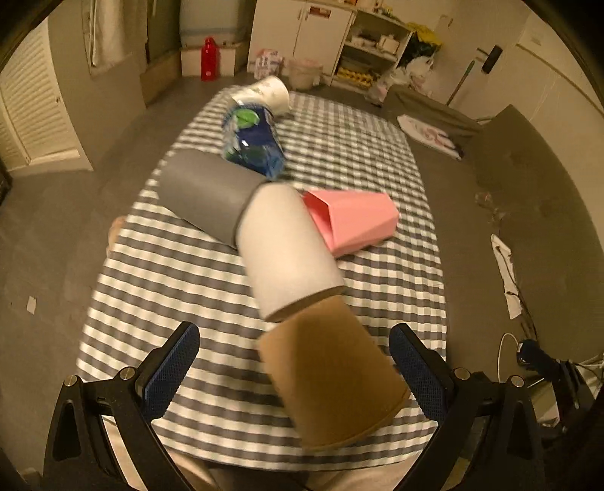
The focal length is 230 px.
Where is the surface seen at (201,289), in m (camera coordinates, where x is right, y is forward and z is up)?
(-0.084, 0.201, -0.028)

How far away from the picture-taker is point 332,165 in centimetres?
30.7

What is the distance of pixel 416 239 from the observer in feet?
0.91

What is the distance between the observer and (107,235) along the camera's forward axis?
0.69 meters

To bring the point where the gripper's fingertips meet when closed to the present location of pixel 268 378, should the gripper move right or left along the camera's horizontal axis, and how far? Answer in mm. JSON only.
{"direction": "left", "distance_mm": 20}

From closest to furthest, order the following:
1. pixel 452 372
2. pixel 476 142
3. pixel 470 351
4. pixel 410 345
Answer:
pixel 452 372, pixel 410 345, pixel 470 351, pixel 476 142

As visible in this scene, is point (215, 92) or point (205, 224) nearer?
point (205, 224)

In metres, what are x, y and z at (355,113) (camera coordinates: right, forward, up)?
(0.127, 0.399, 0.298)

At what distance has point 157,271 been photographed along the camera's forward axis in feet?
0.65

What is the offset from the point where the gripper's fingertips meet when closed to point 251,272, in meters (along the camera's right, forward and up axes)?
(-0.032, 0.046, 0.024)

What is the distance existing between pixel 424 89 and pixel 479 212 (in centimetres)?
134.8

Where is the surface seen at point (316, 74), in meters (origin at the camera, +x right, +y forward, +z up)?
(0.165, 1.256, 1.302)

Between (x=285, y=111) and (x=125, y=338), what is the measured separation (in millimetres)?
374

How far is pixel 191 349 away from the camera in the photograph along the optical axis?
0.10 meters

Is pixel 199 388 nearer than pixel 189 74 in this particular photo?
Yes

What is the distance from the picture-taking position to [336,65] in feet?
4.45

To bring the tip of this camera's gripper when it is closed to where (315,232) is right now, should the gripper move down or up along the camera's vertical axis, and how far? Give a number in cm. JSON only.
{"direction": "up", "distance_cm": 5.4}

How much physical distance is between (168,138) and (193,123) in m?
0.91

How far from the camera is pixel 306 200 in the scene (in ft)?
0.69

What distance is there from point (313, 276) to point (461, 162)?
1128 mm

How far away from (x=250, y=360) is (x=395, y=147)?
1.359 ft

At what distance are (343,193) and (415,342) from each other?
0.519 ft

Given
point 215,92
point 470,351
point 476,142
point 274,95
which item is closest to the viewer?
point 274,95

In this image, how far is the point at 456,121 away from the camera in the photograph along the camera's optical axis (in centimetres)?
82.0

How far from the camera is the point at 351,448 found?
0.514ft

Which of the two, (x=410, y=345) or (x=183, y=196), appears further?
(x=183, y=196)

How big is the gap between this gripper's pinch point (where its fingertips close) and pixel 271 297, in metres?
0.04
